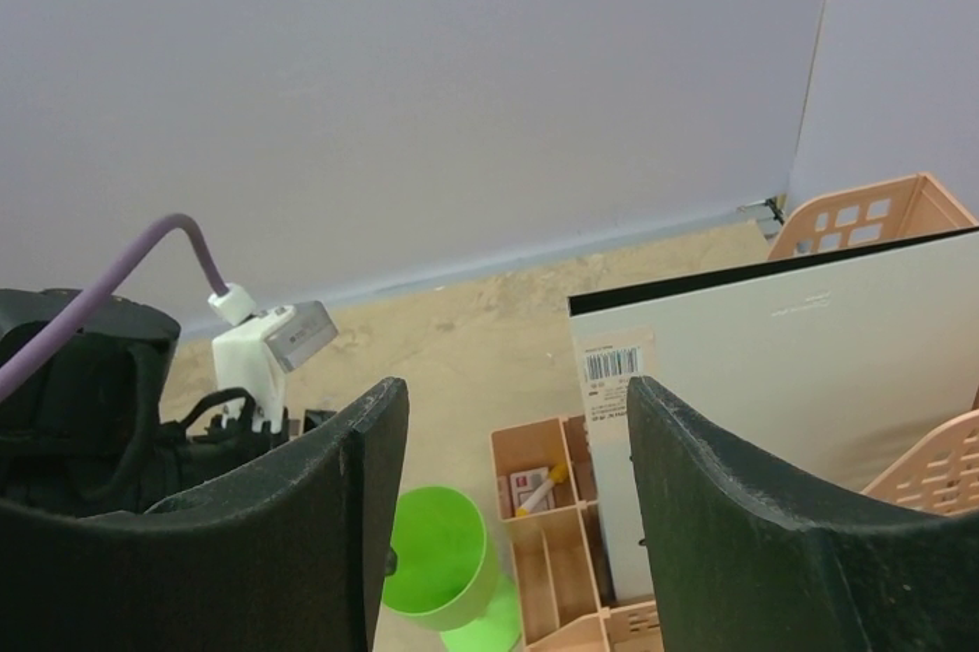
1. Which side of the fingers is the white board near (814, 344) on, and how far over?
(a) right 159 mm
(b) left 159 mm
a
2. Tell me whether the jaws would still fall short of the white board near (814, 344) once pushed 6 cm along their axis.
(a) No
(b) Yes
b
